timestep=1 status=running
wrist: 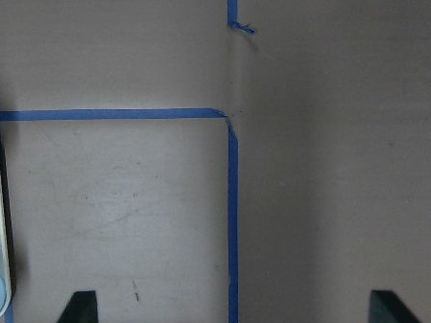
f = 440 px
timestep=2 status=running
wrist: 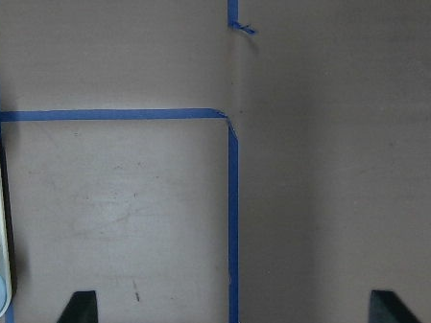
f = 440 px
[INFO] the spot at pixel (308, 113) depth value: 17.6 inches
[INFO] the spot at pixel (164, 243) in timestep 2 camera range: 18.4 inches
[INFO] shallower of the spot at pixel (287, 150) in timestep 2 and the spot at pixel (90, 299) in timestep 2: the spot at pixel (90, 299) in timestep 2
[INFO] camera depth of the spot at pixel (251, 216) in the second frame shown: 18.3 inches
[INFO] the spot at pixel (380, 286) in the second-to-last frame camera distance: 18.9 inches
